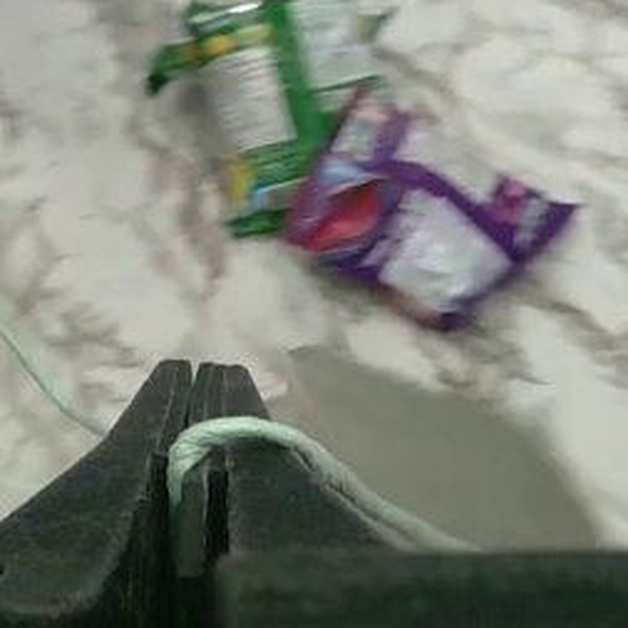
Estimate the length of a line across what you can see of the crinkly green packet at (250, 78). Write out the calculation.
True size ≈ 11.0 cm
Edge pixels: (188, 33), (329, 136)
Apparent size = √((329 − 188)² + (136 − 33)²) = 175 px
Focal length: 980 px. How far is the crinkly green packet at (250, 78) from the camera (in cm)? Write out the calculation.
Distance from the camera = focal length × true size / apparent size = 980 × 11.0 / 175 = 61.6 cm
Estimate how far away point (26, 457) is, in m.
0.52
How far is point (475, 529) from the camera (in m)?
0.49
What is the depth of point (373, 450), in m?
0.52
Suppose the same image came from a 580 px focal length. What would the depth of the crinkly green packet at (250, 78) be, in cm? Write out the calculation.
Distance from the camera = focal length × true size / apparent size = 580 × 11.0 / 175 = 36.5 cm
